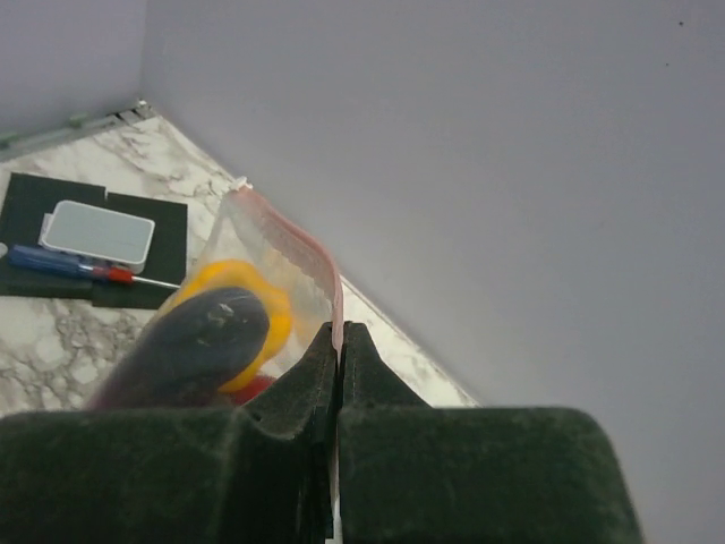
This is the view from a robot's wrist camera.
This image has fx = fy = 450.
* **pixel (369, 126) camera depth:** 55.5 cm
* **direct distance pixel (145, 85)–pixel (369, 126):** 42.7 cm
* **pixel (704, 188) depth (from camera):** 40.7 cm
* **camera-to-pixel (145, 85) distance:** 72.6 cm
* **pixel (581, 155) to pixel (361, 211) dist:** 29.2 cm
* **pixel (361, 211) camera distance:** 63.1 cm
